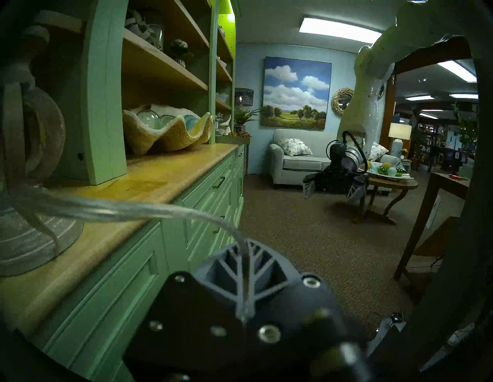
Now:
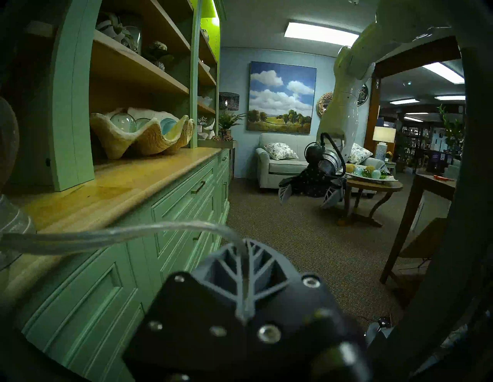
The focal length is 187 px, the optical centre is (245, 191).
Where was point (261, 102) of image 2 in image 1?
[275, 98]
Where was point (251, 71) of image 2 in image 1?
[266, 67]
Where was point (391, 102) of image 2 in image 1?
[407, 98]
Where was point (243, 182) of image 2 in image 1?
[257, 177]
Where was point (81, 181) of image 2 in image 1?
[116, 175]
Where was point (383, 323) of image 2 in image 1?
[396, 318]
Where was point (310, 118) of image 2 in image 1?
[324, 113]
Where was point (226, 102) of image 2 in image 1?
[240, 98]
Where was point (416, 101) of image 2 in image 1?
[431, 98]
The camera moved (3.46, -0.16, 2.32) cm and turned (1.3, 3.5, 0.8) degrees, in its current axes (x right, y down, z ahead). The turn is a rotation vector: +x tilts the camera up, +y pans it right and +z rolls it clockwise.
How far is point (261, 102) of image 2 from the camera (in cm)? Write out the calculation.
In image 1: (275, 98)
Lens distortion: small
With the camera's turn undone = (275, 98) rotated by (-1.3, -3.5, -0.8) degrees = (262, 104)
Disparity in y = 104 − 102 = 2 px, too small to triangulate
Estimated depth ≈ 320.0 cm
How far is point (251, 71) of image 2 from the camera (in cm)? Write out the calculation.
In image 1: (266, 67)
Lens distortion: too large to triangulate
Estimated depth ≈ 304.1 cm
